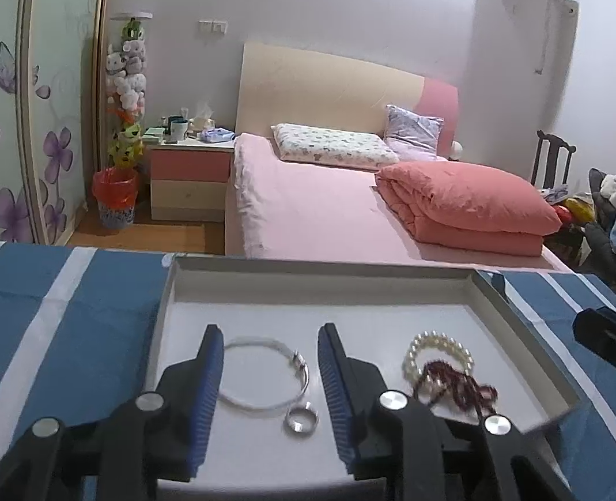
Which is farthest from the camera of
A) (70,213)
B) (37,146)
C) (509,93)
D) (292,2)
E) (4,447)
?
(509,93)

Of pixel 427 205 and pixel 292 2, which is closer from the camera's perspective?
pixel 427 205

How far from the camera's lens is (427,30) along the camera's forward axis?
195.7 cm

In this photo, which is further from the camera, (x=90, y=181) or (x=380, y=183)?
(x=90, y=181)

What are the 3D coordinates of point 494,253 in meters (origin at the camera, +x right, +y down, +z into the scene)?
(0.742, 0.012, 1.270)

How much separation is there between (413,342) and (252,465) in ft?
0.57

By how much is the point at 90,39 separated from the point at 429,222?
6.511 ft

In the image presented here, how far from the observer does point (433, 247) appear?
1.21 m

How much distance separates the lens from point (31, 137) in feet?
3.42

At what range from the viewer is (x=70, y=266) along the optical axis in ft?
0.98

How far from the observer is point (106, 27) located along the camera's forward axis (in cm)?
149.2

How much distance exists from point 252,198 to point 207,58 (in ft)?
3.69

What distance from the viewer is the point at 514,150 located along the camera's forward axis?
254.8 cm

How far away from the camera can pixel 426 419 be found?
0.07 m

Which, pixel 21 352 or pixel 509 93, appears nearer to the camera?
pixel 21 352

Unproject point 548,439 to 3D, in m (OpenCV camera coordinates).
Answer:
(0.208, 0.157, 0.216)

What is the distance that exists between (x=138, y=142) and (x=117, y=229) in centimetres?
50.4

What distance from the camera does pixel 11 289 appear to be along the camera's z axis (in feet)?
0.81

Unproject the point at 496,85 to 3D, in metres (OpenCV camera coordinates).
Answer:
(1.484, -1.252, 2.236)

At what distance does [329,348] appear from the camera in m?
0.11

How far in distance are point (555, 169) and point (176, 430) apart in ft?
9.42

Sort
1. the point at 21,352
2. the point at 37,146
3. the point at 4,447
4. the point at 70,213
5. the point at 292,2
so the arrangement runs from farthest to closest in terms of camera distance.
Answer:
1. the point at 292,2
2. the point at 70,213
3. the point at 37,146
4. the point at 21,352
5. the point at 4,447

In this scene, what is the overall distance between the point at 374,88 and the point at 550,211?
1.31 meters
